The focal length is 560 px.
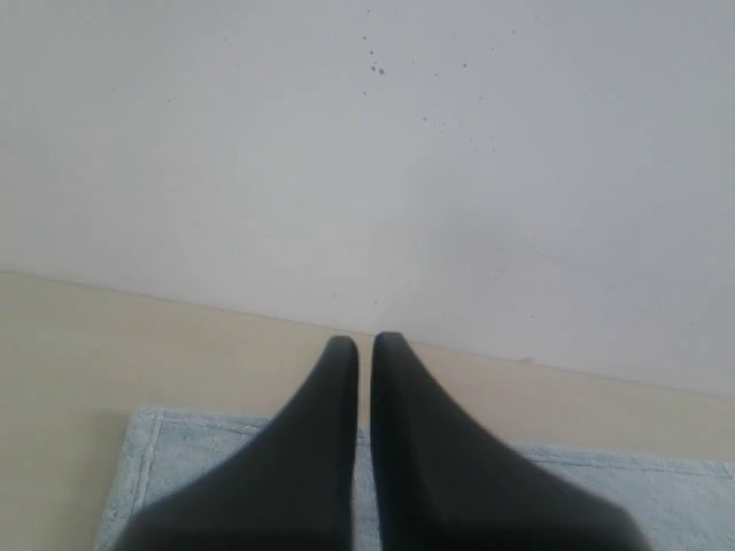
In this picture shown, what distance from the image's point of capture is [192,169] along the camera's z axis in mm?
641

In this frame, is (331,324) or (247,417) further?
(331,324)

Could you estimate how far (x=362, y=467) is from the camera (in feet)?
1.574

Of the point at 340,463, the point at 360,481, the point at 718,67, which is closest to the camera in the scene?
the point at 340,463

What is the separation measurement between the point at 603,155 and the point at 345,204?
311mm

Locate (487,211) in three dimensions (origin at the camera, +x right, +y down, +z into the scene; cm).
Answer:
(14.8, -4.7, 68.6)

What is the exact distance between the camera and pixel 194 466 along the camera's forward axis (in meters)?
0.437

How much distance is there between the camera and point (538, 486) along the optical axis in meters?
0.063

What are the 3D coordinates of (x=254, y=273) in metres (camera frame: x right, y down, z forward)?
(-0.135, 0.029, 0.688)

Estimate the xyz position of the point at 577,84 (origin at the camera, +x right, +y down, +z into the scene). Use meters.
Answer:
(0.239, -0.187, 0.643)

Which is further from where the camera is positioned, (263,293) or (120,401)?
(263,293)

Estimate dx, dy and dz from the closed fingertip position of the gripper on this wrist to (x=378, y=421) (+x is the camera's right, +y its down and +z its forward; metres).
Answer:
(0.001, 0.000, -0.013)

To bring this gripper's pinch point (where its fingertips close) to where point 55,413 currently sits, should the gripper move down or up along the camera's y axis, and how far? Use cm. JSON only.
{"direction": "down", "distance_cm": 9.9}

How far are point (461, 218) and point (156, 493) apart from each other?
0.440 meters

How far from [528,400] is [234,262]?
1.260ft

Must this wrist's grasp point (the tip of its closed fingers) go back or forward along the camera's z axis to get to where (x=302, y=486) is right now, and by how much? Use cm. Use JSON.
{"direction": "back", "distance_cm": 5.8}

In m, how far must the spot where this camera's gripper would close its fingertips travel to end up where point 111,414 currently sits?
0.424

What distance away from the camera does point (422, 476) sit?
0.211 ft

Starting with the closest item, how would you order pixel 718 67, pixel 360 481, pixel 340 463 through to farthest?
pixel 340 463 < pixel 360 481 < pixel 718 67

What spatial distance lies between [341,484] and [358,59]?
0.601 meters

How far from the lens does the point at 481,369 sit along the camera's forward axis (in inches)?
28.00

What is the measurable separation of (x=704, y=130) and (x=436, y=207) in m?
0.325

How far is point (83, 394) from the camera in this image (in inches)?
19.24

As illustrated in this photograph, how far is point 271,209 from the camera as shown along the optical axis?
0.663m

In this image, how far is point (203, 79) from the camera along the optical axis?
0.611m

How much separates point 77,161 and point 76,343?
20.5 centimetres

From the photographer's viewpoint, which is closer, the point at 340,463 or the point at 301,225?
the point at 340,463
